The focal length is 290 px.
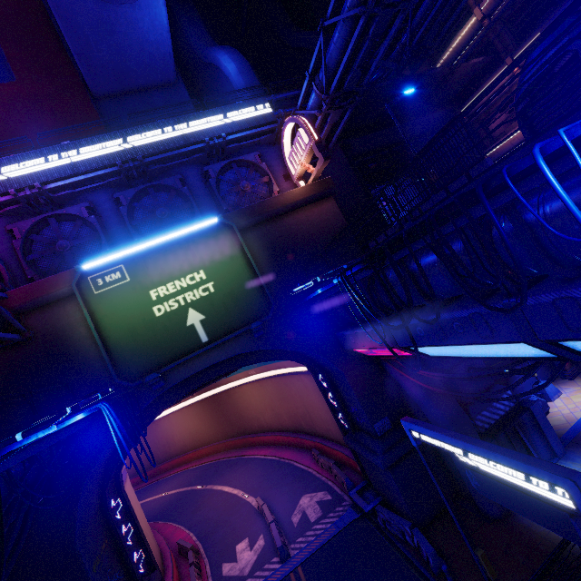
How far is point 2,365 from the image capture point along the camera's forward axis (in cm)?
1203

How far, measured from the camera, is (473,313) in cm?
736

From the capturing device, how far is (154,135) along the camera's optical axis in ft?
53.9

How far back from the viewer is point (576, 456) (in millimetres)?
14008

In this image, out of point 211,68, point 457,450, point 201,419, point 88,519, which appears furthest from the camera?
point 201,419

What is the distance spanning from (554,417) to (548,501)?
600 inches

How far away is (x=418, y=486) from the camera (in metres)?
14.8

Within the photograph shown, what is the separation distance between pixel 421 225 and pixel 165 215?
52.6 ft

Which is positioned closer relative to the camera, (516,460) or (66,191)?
(516,460)

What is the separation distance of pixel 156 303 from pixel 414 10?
5513 centimetres

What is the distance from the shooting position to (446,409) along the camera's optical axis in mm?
13633

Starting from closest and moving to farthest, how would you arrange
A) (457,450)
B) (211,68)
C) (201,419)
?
1. (457,450)
2. (211,68)
3. (201,419)

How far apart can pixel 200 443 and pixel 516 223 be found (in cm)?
4756

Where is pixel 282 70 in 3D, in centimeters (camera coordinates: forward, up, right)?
(3356, 2543, -89)

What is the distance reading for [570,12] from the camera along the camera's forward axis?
390 cm

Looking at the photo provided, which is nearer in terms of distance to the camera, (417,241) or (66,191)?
(417,241)

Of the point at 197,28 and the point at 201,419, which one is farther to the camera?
the point at 201,419

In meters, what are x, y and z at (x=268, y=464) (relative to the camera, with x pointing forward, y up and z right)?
(30.02, -17.96, -2.30)

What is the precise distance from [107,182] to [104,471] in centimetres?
1521

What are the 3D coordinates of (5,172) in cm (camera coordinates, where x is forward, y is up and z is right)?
(1419, 574, -1390)

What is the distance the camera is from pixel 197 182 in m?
18.9

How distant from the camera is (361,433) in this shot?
16.8 metres

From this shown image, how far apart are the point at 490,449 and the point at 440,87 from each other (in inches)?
1054
